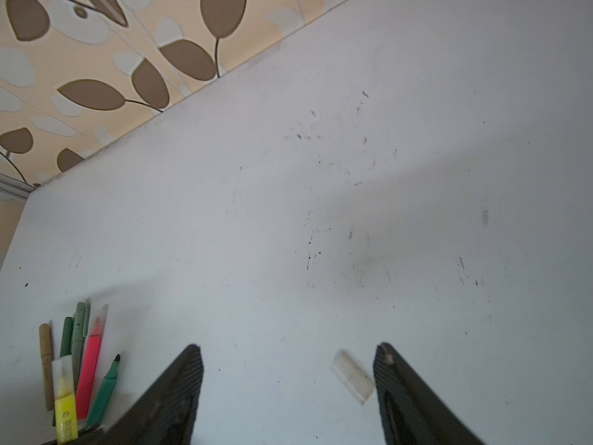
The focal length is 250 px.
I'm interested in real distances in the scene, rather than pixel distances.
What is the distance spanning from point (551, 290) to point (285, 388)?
230 mm

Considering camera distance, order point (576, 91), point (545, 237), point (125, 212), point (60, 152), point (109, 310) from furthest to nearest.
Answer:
point (60, 152) → point (125, 212) → point (109, 310) → point (576, 91) → point (545, 237)

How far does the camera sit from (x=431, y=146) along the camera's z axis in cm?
26.6

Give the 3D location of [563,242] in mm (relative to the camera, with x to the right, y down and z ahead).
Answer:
(205, 14, 201)

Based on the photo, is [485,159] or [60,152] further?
[60,152]

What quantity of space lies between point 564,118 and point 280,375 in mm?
341

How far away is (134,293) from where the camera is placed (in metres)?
0.37

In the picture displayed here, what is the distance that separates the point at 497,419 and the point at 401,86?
0.31m

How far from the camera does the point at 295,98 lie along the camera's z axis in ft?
1.22

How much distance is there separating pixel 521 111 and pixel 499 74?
0.05 meters

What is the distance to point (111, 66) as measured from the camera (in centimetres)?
45.5

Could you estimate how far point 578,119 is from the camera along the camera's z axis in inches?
8.81

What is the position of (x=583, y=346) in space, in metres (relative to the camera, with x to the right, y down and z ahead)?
(0.194, 0.079, 0.179)

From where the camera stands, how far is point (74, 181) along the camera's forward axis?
0.58m

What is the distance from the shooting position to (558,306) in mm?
190

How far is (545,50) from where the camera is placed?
255mm

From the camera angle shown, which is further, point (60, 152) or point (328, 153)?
point (60, 152)
